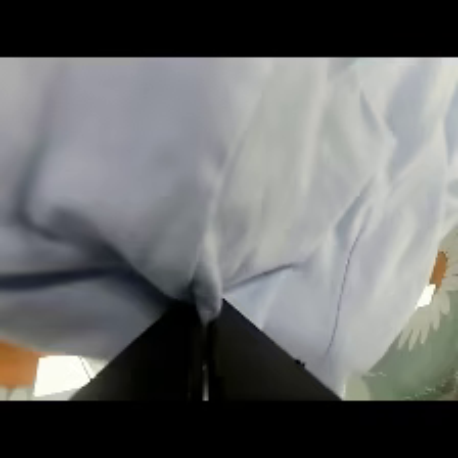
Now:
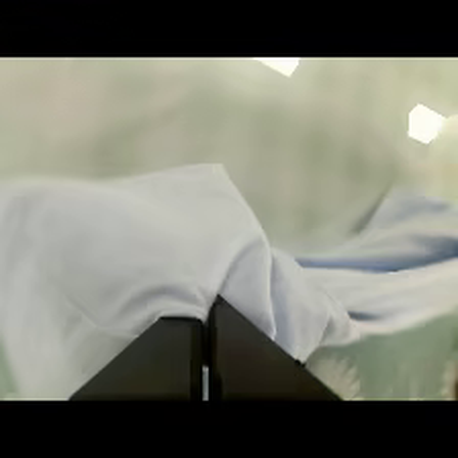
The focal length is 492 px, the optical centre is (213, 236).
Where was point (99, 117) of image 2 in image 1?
out of view
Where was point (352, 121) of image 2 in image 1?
out of view
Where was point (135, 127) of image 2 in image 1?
out of view
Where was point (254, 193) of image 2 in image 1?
out of view
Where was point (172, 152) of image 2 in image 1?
out of view
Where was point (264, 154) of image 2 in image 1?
out of view
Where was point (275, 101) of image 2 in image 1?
out of view
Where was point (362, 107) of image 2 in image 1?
out of view
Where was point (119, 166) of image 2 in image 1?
out of view
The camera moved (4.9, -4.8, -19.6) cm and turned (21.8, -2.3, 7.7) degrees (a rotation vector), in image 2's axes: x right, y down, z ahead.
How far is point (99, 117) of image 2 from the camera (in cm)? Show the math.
Same point in image 1: out of view, so can't triangulate
Depth ≈ 36.5 cm
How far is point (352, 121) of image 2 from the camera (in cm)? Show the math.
Same point in image 1: out of view, so can't triangulate
Depth ≈ 56.2 cm
